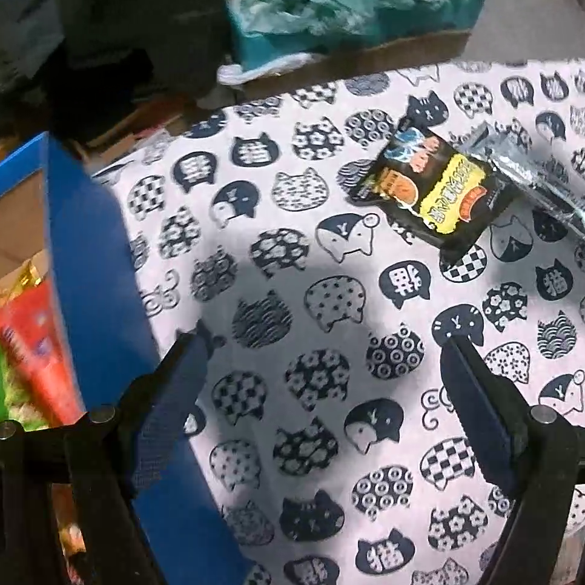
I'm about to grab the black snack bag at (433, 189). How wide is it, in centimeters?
roughly 9.3 centimeters
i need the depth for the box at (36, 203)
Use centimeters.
roughly 22.0 centimeters
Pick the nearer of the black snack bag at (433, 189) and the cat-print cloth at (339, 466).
the cat-print cloth
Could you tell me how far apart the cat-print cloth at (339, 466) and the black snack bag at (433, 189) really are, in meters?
roughly 0.198 meters
